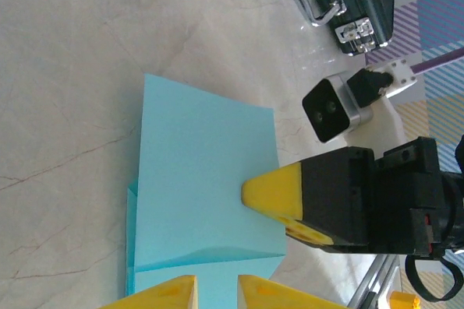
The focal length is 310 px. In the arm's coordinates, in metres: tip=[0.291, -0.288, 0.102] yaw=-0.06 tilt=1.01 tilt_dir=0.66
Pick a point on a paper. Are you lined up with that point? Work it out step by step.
Paper: pixel (207, 142)
Going straight down, the gripper lands at: (82, 266)
Error right in the picture ~ 0.060 m
Error up in the picture ~ 0.068 m
Picture right, in the arm's axes = (cos(yaw), sin(yaw)) = (cos(-0.06), sin(-0.06)) = (0.998, -0.060)
Picture up, in the arm's axes = (-sin(yaw), cos(yaw)) = (0.060, 0.998)
Move = error right * picture right + error up * picture up = 0.060 * (0.998, -0.060) + 0.068 * (0.060, 0.998) = (0.064, 0.064) m
Goal = tip + move = (0.291, -0.288) + (0.064, 0.064) = (0.355, -0.224) m
Length of the move = sqrt(0.064**2 + 0.064**2) = 0.091 m
Lined up (within 0.02 m)? 0.091 >= 0.02, so no
